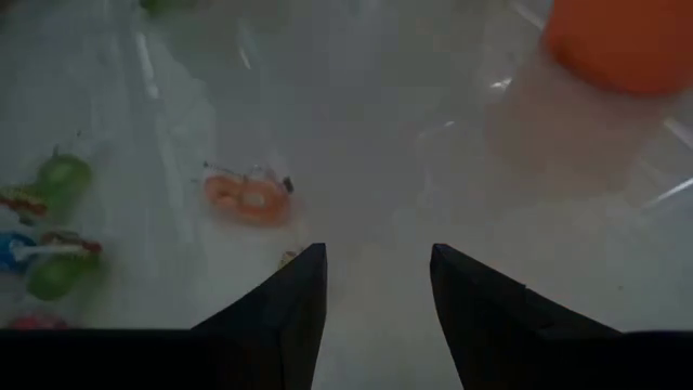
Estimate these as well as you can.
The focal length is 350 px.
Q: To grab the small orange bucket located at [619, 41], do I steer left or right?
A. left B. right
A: B
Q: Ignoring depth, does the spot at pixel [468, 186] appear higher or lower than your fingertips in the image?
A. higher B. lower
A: A
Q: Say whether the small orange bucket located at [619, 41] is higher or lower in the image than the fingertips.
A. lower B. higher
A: B
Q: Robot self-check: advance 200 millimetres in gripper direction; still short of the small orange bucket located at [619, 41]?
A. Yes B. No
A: B
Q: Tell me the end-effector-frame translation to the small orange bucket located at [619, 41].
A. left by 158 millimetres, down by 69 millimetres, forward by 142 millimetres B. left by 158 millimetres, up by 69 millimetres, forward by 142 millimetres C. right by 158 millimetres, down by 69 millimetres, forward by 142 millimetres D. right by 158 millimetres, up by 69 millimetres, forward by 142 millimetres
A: D
